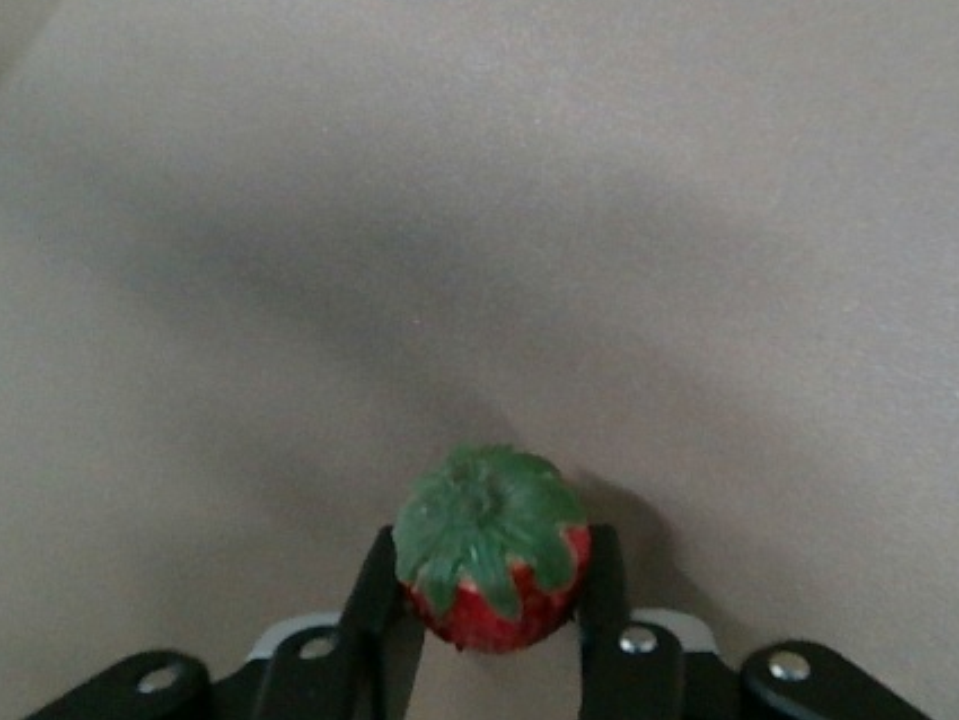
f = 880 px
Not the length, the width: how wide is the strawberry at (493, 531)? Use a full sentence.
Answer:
The real-world width of the strawberry at (493, 531) is close to 3.1 centimetres.
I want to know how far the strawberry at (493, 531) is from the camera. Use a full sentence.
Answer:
Measured from the camera, the strawberry at (493, 531) is 13.7 centimetres away.
